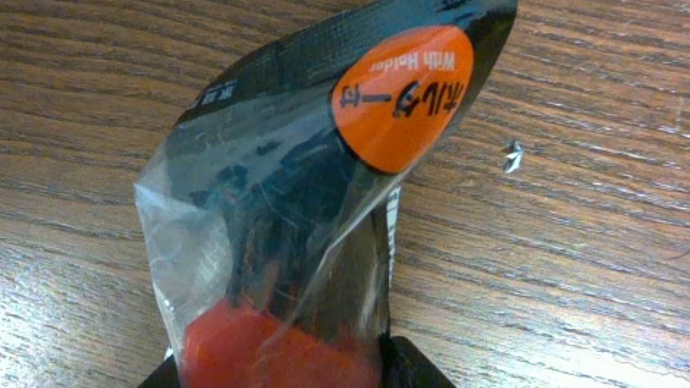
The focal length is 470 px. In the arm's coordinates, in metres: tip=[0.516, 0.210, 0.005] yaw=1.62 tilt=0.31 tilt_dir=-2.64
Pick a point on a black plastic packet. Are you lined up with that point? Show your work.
Black plastic packet: at (267, 188)
Where the gripper would land: (295, 359)
Offset right in the image ≈ -0.002 m
Offset up in the image ≈ 0.038 m
Image right, in the arm's axes = (cos(yaw), sin(yaw)) = (cos(1.62), sin(1.62)) = (-0.049, 0.999)
Image up, in the arm's axes = (-sin(yaw), cos(yaw)) = (-0.999, -0.049)
Move = offset right * image right + offset up * image up = -0.002 * (-0.049, 0.999) + 0.038 * (-0.999, -0.049) = (-0.038, -0.004) m
Target = tip + move = (0.516, 0.210) + (-0.038, -0.004) = (0.478, 0.206) m
Length of the move = sqrt((-0.038)^2 + (-0.004)^2) = 0.038 m
Lined up (within 0.02 m)? 0.038 >= 0.02, so no
